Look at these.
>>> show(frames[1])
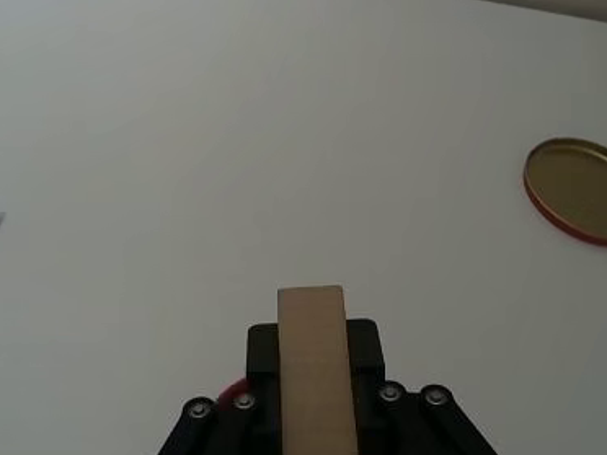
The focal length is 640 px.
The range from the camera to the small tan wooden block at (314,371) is 6.2 inches.
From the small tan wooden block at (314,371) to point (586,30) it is 12.8 inches.
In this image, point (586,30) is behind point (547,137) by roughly 2.3 inches.
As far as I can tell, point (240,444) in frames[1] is 5.7 inches from the camera.
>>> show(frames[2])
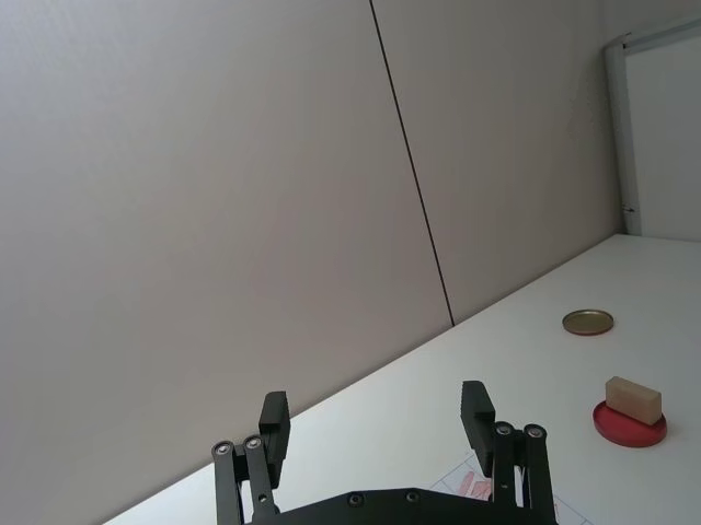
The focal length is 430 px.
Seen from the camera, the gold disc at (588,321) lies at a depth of 23.3 inches.
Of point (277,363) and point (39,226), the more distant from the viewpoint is point (277,363).
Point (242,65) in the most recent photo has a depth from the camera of 19.4 inches.
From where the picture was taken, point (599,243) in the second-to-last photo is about 11.3 inches away.
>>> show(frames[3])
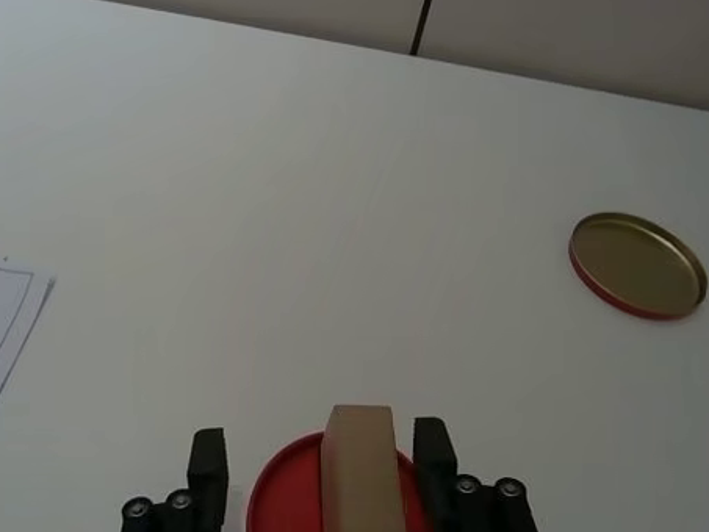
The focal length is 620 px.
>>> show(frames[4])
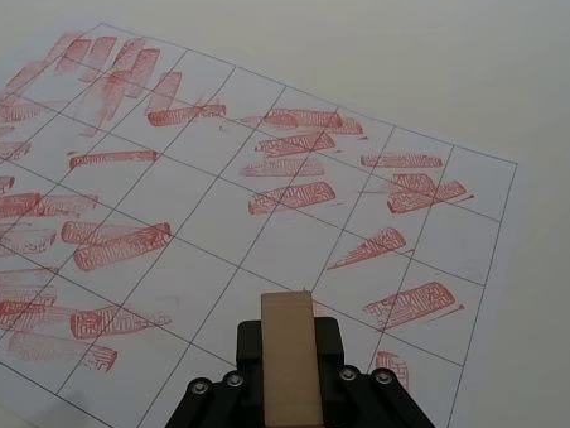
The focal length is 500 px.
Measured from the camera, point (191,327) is 8.7 inches away.
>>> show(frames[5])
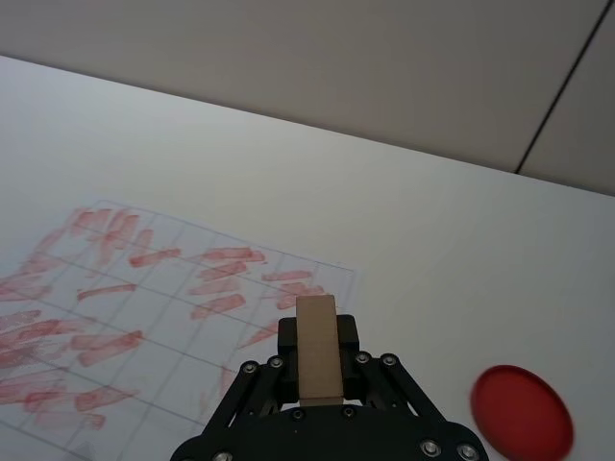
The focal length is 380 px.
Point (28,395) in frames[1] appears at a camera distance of 8.7 inches.
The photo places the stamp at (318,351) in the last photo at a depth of 6.1 inches.
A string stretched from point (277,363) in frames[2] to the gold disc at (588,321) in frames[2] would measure 16.8 inches.
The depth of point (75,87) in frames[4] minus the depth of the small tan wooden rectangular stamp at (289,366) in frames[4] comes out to 5.1 inches.
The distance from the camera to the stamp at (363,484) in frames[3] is 6.9 inches.
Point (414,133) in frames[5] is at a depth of 17.8 inches.
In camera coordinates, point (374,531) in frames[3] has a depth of 6.6 inches.
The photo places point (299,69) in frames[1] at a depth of 13.0 inches.
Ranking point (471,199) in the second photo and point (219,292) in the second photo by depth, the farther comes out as point (471,199) in the second photo.
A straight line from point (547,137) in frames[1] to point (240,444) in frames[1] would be 9.8 inches long.
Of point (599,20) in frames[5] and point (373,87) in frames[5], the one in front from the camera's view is point (599,20) in frames[5].
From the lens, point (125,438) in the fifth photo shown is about 9.6 inches away.
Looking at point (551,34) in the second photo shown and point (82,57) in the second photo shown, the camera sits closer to point (82,57) in the second photo shown.
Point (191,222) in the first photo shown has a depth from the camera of 10.6 inches.
